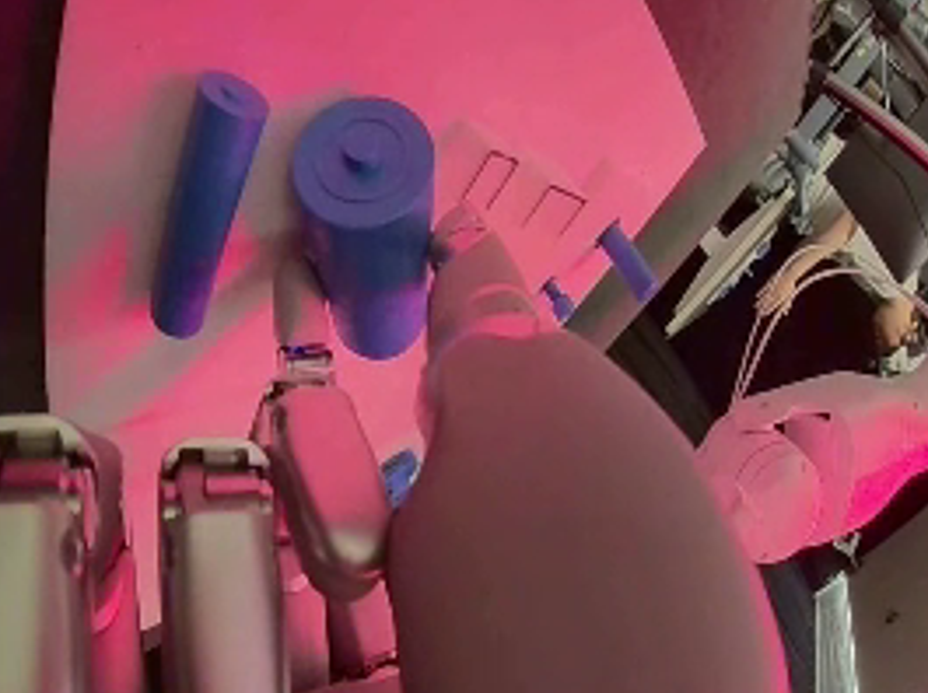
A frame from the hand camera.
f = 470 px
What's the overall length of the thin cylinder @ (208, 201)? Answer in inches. Approximately 2.0 inches
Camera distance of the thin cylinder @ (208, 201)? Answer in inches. Approximately 3.4 inches
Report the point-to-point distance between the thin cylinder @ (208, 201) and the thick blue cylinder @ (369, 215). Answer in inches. Approximately 1.4 inches
